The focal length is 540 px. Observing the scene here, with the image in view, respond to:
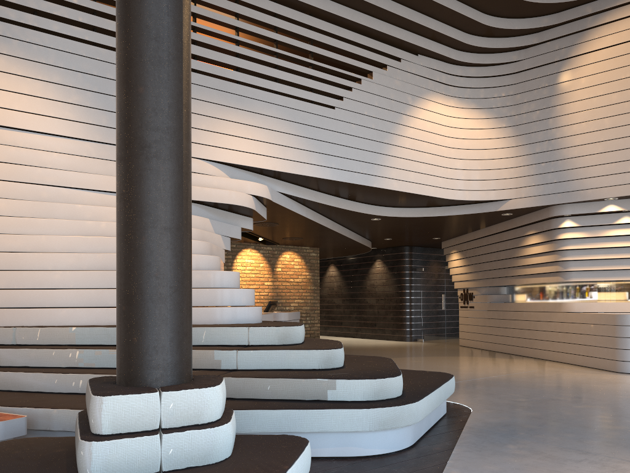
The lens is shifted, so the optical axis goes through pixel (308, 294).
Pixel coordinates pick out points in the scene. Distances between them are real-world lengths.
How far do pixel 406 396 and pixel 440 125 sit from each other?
642cm

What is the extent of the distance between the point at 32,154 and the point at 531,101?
7.75m

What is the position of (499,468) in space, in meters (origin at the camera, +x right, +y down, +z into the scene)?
(1.26, 1.15, 3.60)

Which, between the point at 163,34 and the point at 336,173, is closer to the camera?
the point at 163,34

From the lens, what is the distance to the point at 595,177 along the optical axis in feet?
28.0

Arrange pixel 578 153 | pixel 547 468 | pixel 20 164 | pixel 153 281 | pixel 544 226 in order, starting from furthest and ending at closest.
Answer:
pixel 544 226 > pixel 578 153 > pixel 20 164 > pixel 547 468 > pixel 153 281

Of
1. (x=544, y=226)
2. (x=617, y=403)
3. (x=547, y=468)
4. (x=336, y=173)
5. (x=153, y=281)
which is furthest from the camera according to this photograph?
(x=544, y=226)

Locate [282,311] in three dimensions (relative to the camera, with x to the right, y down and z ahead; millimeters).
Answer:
(-584, 374, 12175)

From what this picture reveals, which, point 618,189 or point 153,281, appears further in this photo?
point 618,189

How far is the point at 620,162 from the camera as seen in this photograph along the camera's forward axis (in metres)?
8.30

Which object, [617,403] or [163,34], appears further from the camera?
[617,403]

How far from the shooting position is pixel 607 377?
25.8 feet

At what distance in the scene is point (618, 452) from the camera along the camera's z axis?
3943 millimetres

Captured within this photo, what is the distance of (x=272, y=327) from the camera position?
4719 millimetres

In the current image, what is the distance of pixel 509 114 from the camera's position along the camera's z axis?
9.40m

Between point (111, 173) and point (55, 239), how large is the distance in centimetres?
105

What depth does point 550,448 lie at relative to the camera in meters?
4.09

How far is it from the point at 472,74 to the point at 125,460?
30.3 feet

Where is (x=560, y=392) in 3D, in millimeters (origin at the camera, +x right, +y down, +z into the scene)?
(3075, 1179, 6617)

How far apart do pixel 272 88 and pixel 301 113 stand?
21.1 inches

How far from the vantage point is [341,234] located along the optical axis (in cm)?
1136

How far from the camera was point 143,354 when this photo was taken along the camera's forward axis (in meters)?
2.61

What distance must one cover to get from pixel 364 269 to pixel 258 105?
32.5ft
